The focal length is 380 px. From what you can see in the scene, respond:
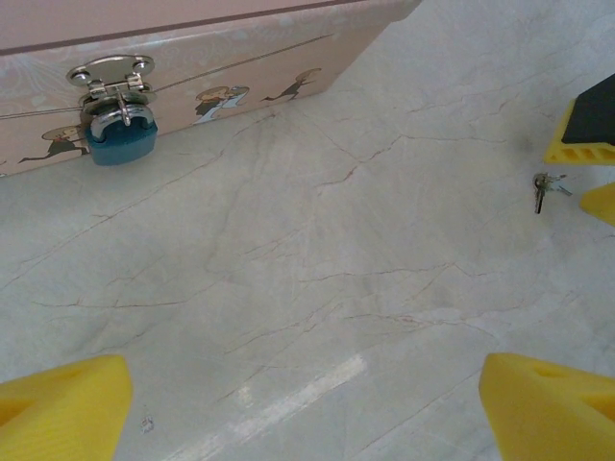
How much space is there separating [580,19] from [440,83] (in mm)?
175

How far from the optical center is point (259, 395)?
184 millimetres

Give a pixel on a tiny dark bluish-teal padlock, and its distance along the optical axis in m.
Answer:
(120, 139), 0.134 m

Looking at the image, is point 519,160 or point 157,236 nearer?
point 157,236

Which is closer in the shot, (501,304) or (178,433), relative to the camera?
(178,433)

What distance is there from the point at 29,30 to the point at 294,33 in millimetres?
76

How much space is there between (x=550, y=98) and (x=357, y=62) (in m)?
0.171

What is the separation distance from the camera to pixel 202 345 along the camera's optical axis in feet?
0.581

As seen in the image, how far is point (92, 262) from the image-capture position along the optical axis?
16.4cm

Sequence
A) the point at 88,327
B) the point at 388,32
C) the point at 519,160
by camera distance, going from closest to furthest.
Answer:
the point at 88,327
the point at 388,32
the point at 519,160

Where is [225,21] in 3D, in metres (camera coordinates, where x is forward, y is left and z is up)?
(0.107, 0.022, 0.060)

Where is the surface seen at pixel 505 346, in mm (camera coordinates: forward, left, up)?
(246, -134, -75)

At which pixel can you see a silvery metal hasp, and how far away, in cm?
(110, 77), 10.6 cm

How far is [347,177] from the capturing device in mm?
215

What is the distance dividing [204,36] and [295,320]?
137 millimetres

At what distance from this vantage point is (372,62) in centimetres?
23.0

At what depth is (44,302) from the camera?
15.6 cm

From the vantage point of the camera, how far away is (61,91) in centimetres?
10.5

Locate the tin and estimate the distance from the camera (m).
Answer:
[240,58], 0.131 m

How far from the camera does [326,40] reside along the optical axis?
14.6 cm
